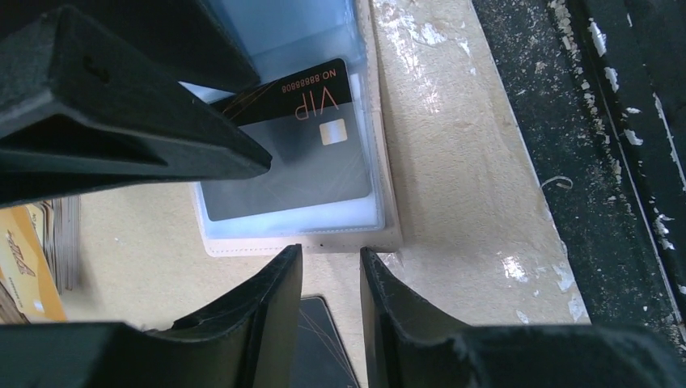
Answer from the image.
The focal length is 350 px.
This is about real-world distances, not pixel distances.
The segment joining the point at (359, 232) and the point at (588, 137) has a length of 9.5cm.
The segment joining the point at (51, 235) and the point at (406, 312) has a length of 24.6cm.
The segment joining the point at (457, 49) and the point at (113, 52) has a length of 10.6cm.
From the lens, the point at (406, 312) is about 7.9cm away.
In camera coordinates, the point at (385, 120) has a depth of 14.1cm.
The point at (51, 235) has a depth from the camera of 21.8cm.
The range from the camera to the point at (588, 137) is 12.0cm.
